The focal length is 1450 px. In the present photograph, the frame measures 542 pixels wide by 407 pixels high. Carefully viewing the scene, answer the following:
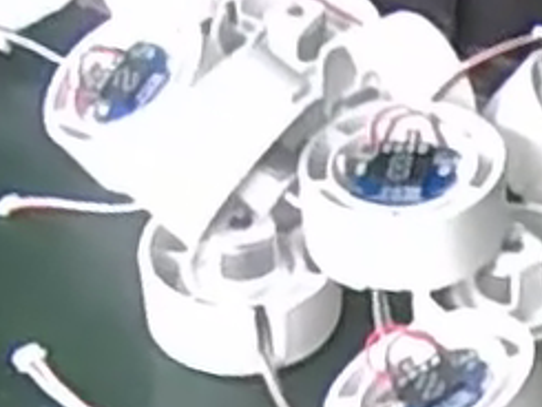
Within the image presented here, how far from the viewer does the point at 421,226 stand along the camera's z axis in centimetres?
36.9

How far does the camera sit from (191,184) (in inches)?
16.10

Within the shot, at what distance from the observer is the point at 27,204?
0.45 meters

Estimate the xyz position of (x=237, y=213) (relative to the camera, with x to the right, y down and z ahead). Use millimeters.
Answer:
(-9, 3, 397)

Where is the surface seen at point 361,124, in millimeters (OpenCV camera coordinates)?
(25, -22, 403)

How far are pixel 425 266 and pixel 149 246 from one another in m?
0.08

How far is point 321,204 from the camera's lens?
14.99 inches

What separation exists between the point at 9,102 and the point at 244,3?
8.7cm

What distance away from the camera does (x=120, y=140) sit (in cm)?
43.7

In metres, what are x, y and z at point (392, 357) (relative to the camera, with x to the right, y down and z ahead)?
(0.031, 0.039, 0.369)

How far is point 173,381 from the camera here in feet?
1.40

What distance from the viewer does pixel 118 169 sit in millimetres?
430

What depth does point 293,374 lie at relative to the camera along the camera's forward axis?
39.8 centimetres

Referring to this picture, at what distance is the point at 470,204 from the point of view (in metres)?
0.37
